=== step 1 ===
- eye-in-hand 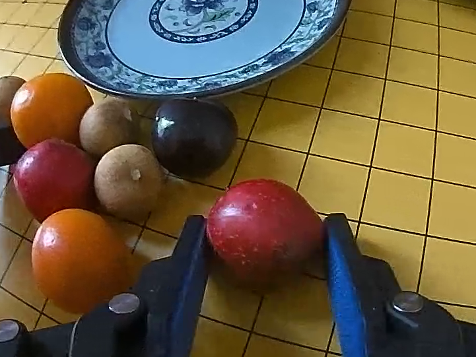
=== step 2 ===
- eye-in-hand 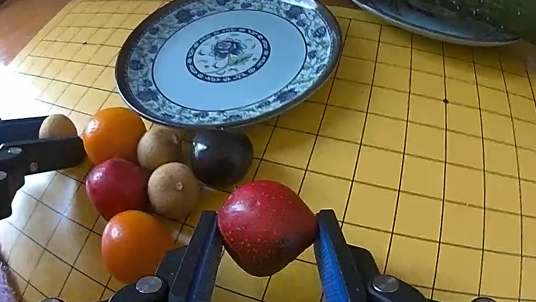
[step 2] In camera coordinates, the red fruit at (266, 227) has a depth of 4 in.
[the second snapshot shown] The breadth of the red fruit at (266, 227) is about 1 in.
